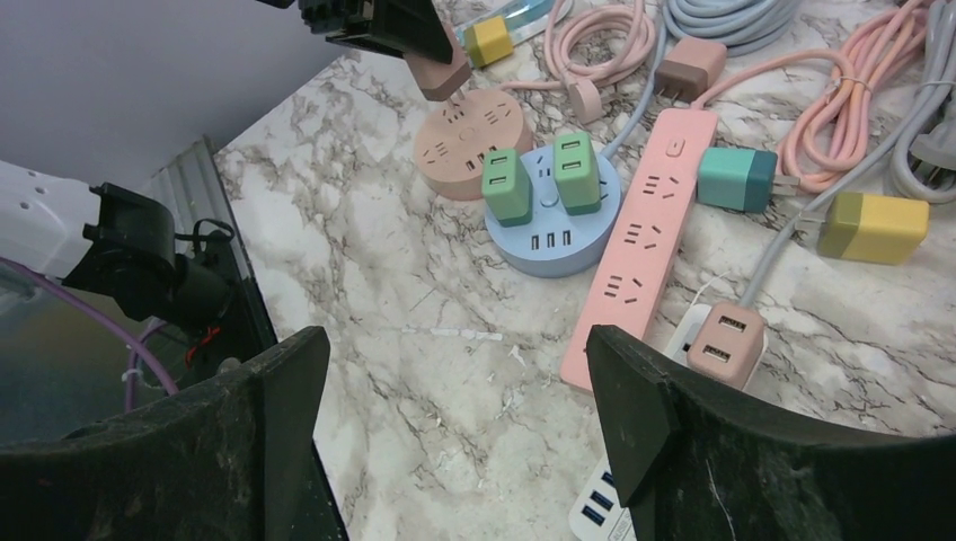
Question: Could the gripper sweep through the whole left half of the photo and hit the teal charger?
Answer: no

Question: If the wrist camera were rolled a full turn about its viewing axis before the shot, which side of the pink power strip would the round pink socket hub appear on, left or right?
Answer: left

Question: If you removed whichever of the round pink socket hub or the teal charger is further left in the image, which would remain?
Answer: the teal charger

